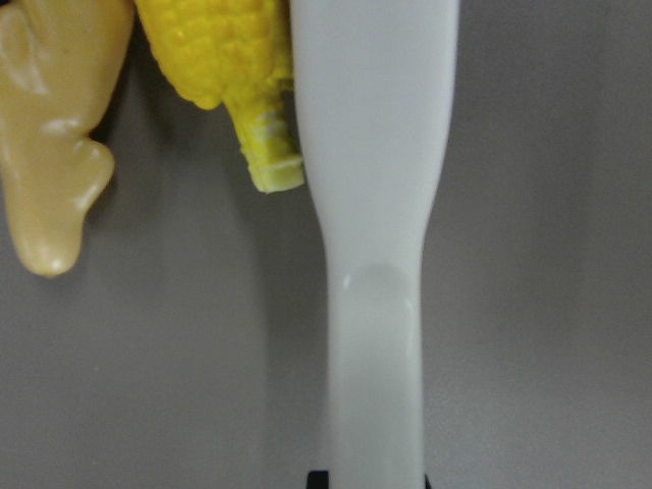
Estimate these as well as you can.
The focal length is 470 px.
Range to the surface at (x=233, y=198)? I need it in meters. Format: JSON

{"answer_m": 0.178}

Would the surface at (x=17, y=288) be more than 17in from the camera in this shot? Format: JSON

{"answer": false}

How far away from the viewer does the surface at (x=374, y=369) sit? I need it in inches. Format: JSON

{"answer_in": 4.8}

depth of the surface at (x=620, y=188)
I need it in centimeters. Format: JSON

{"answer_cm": 18.0}

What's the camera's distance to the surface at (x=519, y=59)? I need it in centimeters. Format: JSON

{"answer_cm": 16.8}

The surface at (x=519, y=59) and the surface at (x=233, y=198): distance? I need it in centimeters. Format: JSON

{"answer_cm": 11.5}

